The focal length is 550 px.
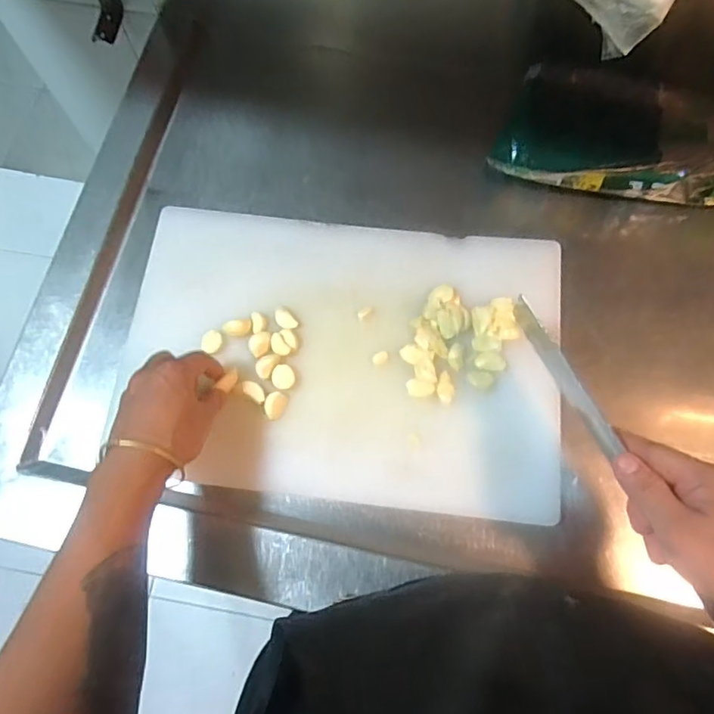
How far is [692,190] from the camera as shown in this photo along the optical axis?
0.596 m

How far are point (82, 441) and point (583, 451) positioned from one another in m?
0.508

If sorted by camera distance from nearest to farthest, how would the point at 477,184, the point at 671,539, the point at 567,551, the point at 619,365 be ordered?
the point at 671,539
the point at 567,551
the point at 619,365
the point at 477,184

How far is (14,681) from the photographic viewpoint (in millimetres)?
319

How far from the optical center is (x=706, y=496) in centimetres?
38.0

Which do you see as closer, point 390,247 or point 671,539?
point 671,539

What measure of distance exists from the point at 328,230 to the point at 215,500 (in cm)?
32.1

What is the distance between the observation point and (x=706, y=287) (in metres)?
0.614

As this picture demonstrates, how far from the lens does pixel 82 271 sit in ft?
2.015

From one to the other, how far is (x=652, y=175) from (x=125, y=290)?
1.914 feet

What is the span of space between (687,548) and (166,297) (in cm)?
53.3

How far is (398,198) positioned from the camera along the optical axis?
2.160 feet

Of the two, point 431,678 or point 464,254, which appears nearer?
point 431,678

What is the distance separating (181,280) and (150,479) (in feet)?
0.877

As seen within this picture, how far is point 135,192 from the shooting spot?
649 mm

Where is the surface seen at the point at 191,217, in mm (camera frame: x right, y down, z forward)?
(-194, -164, 645)

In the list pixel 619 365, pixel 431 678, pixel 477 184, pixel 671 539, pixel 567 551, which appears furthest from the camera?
pixel 477 184

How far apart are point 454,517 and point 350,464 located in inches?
4.45

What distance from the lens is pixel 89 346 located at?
59.0 cm

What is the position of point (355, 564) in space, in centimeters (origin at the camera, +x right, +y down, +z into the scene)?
(-0.1, 19.3, 51.1)

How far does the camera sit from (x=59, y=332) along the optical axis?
1.930 feet

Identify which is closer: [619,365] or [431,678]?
[431,678]

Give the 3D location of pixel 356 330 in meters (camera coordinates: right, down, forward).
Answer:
(0.000, -0.029, 0.585)
